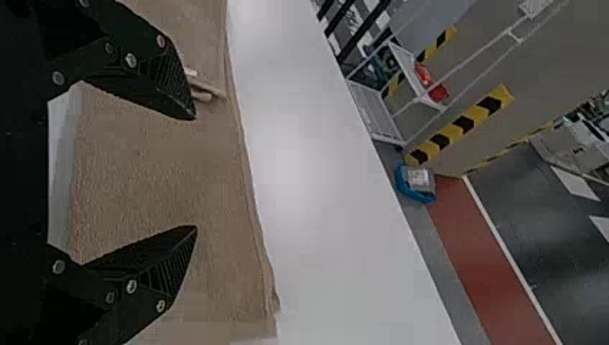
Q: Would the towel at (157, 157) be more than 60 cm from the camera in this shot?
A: no
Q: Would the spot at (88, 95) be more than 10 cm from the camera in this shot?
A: yes
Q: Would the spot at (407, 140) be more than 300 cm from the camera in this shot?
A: no
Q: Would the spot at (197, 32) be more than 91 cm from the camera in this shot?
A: no
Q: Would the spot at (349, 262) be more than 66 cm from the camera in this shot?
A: no
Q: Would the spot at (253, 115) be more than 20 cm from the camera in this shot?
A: yes
